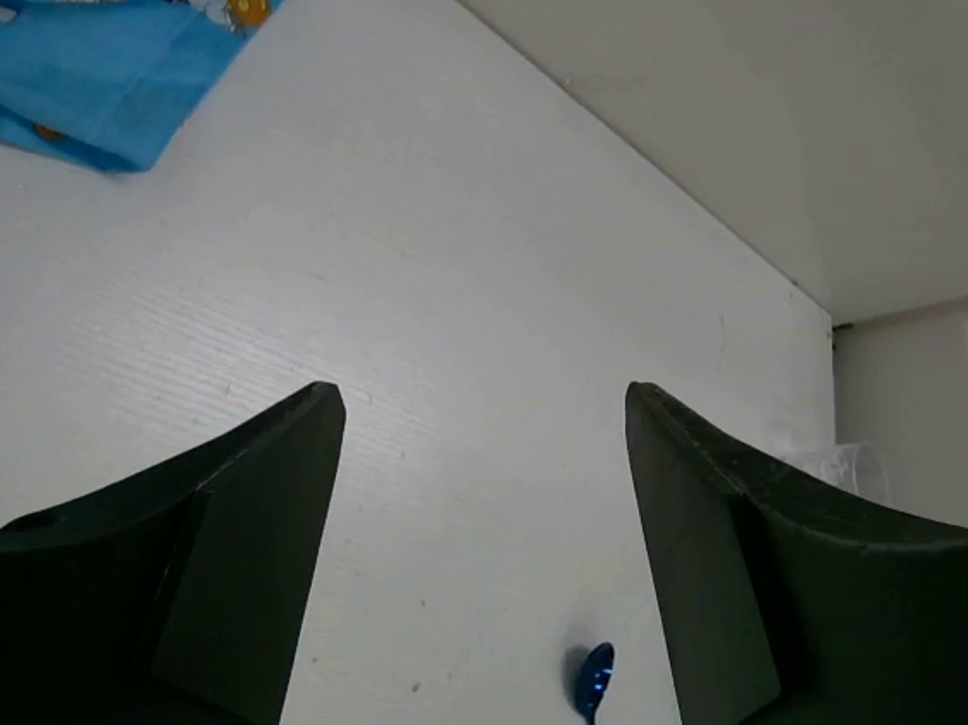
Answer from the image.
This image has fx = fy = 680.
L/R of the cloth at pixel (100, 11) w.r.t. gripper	left
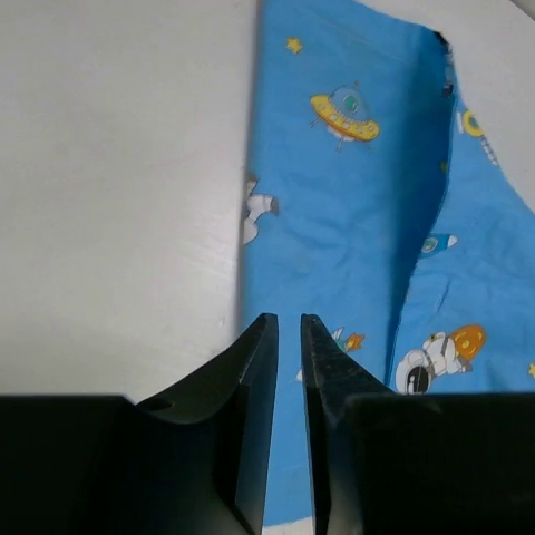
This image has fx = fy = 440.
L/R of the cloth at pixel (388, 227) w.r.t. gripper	right
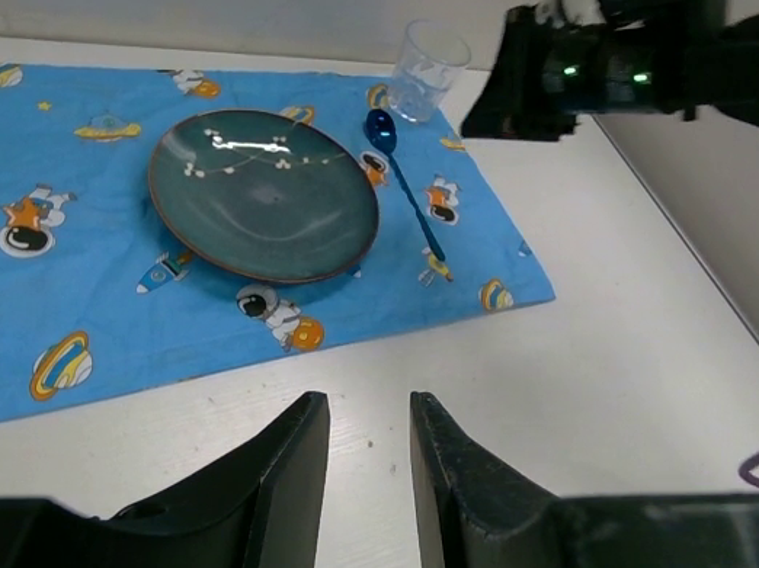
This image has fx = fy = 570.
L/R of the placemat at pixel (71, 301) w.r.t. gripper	left
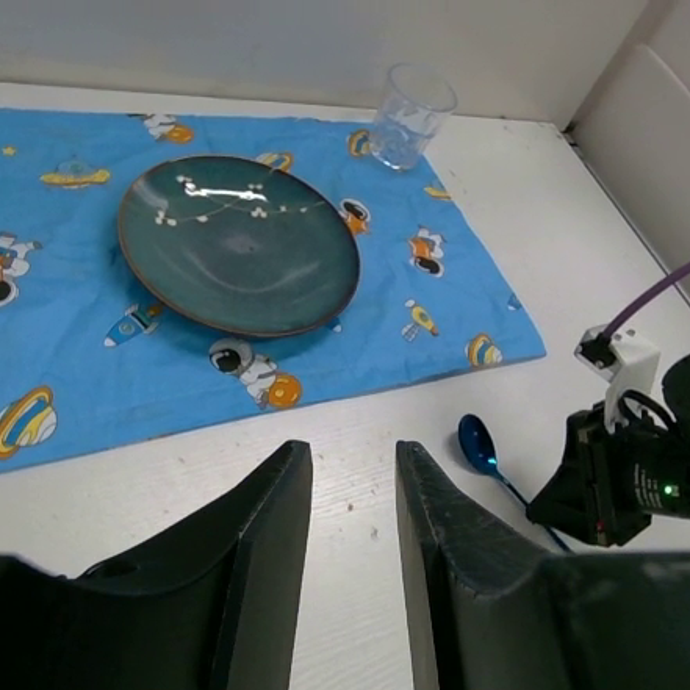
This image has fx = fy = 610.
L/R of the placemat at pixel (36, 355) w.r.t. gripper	left
